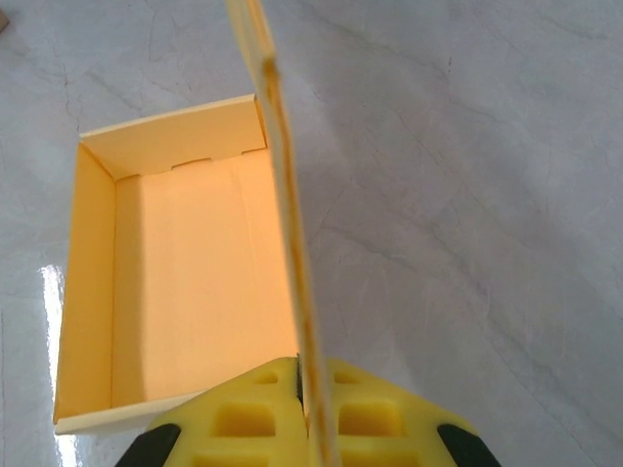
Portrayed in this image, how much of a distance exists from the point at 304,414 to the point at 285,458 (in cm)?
1.3

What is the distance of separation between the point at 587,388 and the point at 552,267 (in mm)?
71

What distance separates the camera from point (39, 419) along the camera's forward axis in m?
0.208

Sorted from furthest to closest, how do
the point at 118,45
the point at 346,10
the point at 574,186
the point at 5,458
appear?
the point at 346,10, the point at 118,45, the point at 574,186, the point at 5,458

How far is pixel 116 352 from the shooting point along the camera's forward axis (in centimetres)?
22.0

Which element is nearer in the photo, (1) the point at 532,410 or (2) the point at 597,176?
(1) the point at 532,410

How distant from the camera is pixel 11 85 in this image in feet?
1.020

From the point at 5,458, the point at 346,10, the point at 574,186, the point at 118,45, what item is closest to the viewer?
the point at 5,458

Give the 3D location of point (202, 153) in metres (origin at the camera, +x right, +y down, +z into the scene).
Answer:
(-0.073, -0.053, 0.264)

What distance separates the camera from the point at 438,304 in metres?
0.240

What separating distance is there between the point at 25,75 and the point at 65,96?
0.046 meters

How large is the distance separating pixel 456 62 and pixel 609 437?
0.274 meters

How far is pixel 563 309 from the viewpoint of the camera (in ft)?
0.786

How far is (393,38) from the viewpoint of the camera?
1.113ft

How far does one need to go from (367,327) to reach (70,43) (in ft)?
1.101

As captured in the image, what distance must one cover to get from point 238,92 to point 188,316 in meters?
0.178

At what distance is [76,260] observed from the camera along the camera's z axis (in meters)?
0.204

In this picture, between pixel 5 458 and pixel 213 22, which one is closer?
pixel 5 458

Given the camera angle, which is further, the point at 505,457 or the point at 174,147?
the point at 174,147

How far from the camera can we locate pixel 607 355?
9.00 inches

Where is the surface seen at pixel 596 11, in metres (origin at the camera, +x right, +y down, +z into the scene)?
(0.250, -0.195, 0.355)

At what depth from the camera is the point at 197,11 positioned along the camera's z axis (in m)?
0.352

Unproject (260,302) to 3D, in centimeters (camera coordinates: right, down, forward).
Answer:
(-3.0, 4.0, 23.3)
